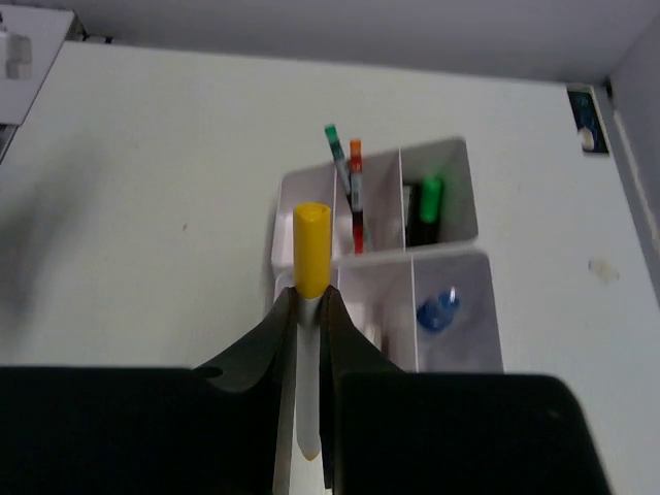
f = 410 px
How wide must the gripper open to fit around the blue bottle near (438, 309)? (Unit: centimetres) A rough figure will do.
2 cm
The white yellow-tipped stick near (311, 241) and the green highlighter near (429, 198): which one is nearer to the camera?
the white yellow-tipped stick
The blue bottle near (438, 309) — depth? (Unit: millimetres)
270 mm
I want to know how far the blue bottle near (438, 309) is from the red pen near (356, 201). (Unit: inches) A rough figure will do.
5 in
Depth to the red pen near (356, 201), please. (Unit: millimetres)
349 mm
